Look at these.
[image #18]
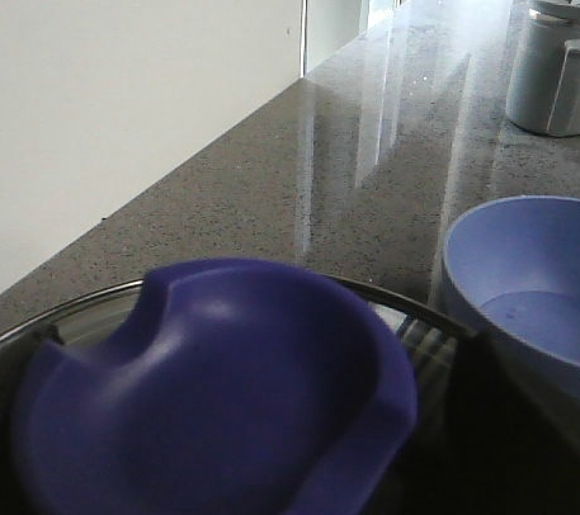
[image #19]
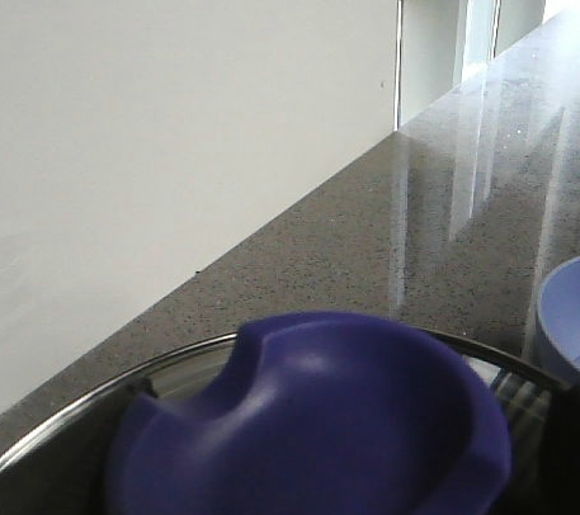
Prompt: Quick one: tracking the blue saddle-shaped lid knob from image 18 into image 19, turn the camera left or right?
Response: right

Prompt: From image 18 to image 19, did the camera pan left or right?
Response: left

